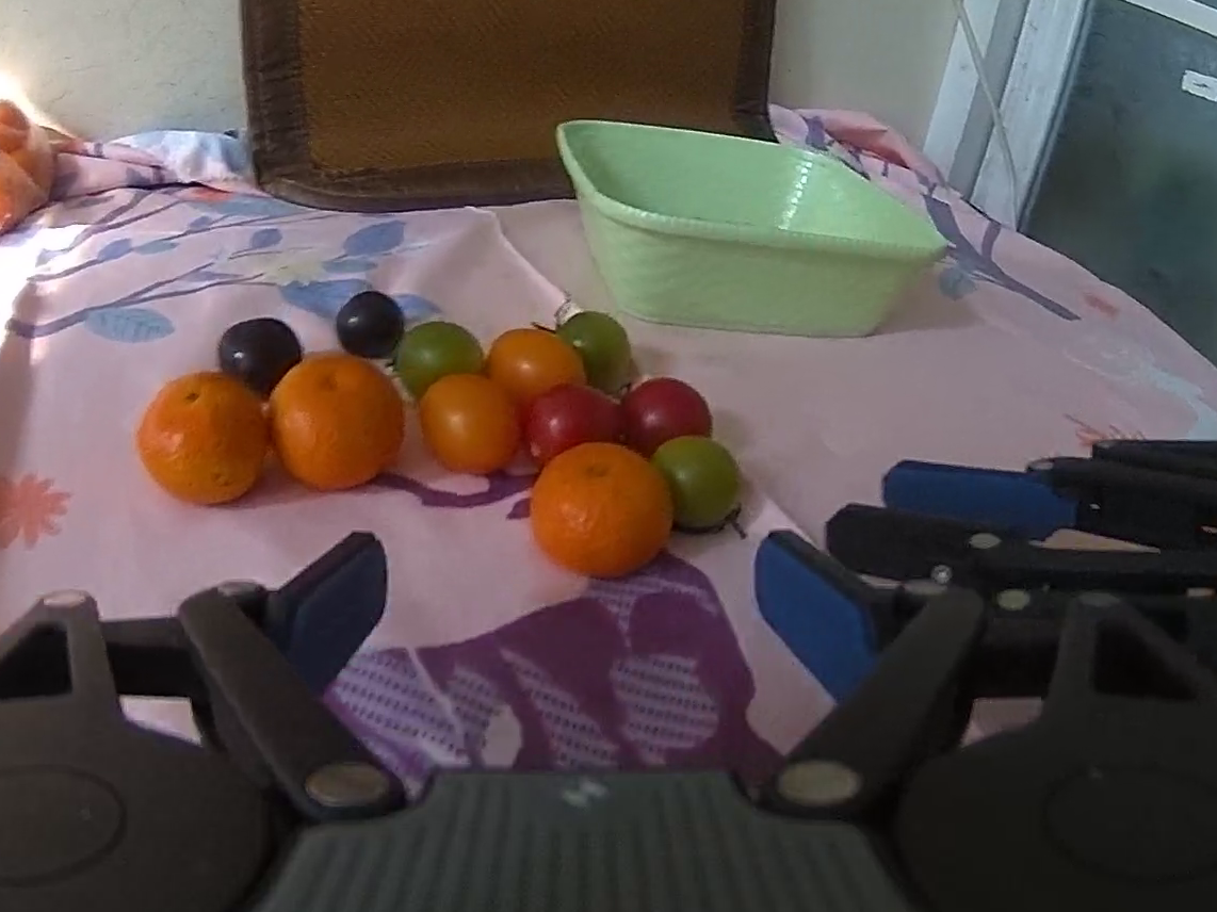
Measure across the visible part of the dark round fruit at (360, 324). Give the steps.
Physical size: about 2.5 cm
Endpoints: (336, 324), (404, 324)
Size in the image = 404 - 336 = 68 px
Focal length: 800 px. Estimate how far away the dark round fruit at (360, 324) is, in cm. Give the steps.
Distance = focal length * physical size / size in the image = 800 * 2.5 / 68 = 29.4 cm
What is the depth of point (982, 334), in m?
0.386
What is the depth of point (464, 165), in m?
0.473
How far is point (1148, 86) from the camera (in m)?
0.525
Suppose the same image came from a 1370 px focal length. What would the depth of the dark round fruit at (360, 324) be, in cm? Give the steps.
Distance = focal length * physical size / size in the image = 1370 * 2.5 / 68 = 50.4 cm
